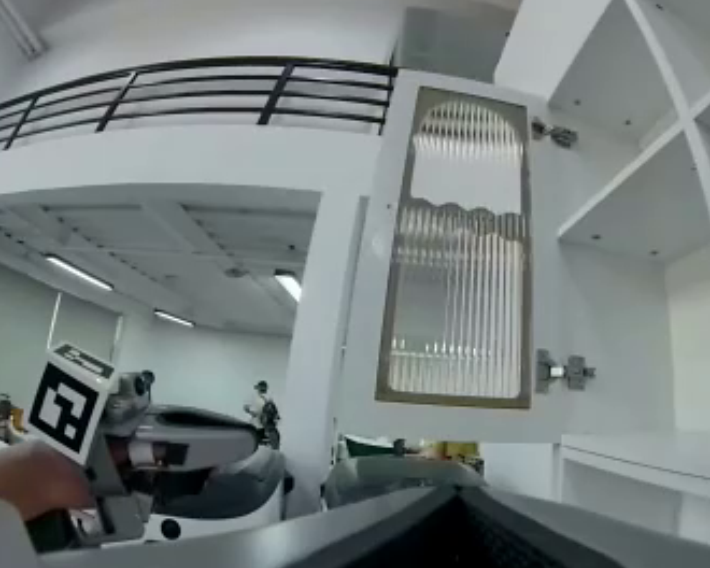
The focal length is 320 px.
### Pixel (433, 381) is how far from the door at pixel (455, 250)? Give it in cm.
About 19.0 centimeters.

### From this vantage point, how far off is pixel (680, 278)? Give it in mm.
About 366 millimeters.

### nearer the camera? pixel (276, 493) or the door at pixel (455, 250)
The door at pixel (455, 250).

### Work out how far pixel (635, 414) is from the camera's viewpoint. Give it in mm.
About 337 millimeters.

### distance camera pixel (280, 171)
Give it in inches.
About 72.2 inches.

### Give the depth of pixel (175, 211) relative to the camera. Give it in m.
About 2.522 meters.

